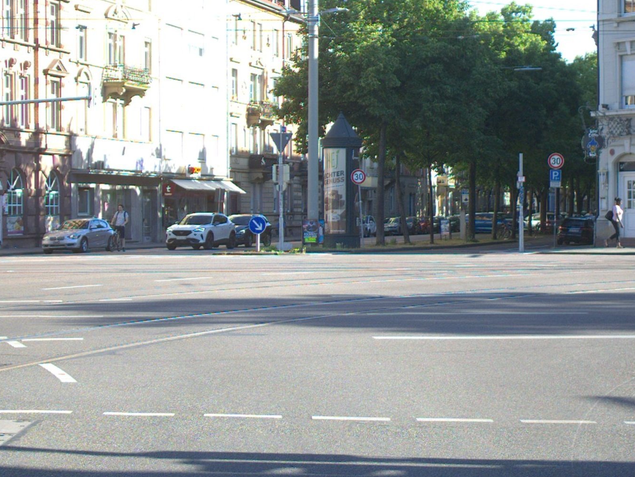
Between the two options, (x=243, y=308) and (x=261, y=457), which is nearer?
(x=261, y=457)

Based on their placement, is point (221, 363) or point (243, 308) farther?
point (243, 308)

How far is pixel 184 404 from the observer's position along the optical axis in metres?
11.5

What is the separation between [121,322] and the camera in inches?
741

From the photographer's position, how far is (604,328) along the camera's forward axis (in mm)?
18556

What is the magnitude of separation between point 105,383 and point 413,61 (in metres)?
55.6

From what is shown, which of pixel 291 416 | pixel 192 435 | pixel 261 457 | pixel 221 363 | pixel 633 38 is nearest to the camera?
pixel 261 457

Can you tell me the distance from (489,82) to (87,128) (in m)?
19.7

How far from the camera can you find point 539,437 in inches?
403

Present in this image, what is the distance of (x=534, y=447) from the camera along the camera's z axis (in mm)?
9912

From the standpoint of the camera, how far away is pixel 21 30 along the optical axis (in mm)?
70915

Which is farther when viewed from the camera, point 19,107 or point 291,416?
point 19,107

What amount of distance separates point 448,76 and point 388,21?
3.83 metres

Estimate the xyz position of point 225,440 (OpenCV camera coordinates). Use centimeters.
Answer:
(-56, 122, 986)

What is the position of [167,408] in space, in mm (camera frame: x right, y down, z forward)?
(-1031, 1166, 11214)

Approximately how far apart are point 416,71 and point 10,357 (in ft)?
182

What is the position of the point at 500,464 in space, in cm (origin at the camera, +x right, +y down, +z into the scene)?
(105, 128, 930)

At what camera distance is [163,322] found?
18.9 metres

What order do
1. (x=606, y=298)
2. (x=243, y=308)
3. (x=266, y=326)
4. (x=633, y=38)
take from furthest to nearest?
(x=633, y=38) > (x=606, y=298) > (x=243, y=308) > (x=266, y=326)

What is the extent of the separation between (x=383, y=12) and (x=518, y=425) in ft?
191

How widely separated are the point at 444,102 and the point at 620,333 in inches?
2008

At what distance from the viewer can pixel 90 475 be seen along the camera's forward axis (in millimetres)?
8681

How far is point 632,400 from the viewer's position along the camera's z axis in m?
12.3
